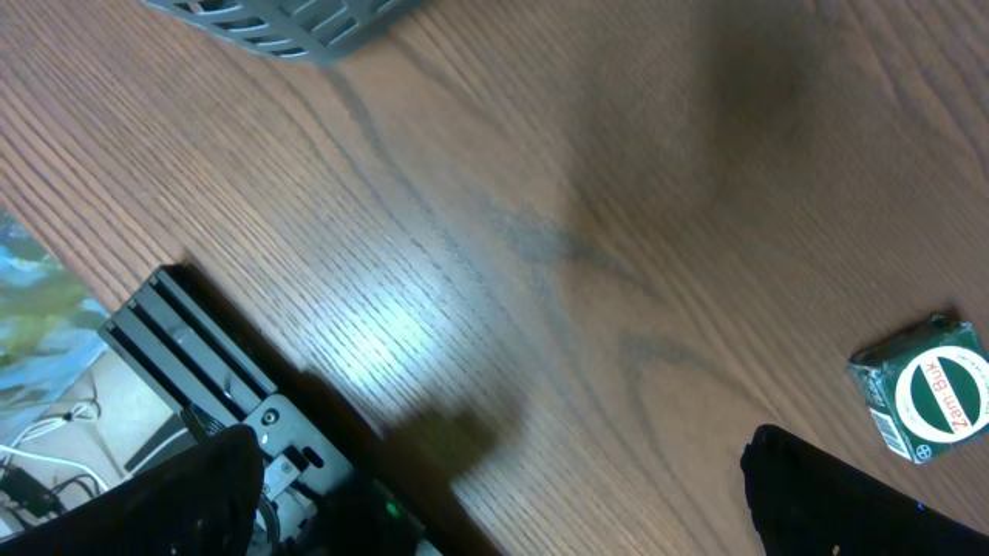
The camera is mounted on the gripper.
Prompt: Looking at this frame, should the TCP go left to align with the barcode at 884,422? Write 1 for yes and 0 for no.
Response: 0

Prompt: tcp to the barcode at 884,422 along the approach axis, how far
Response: 159 mm along the approach axis.

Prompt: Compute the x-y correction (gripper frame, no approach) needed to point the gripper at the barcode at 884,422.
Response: The gripper should go 231 mm right and 136 mm down.

